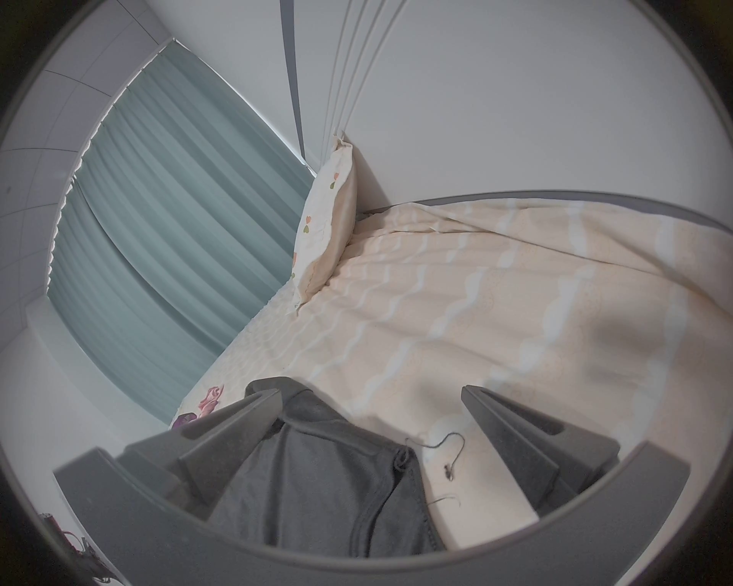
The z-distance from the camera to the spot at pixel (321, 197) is 17.4 inches.
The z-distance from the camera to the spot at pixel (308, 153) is 29.2 inches.
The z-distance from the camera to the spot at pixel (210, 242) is 46.7 inches.
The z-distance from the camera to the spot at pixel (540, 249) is 5.4 inches.
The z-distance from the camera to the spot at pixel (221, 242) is 47.7 inches.
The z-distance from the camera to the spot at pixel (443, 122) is 6.9 inches.
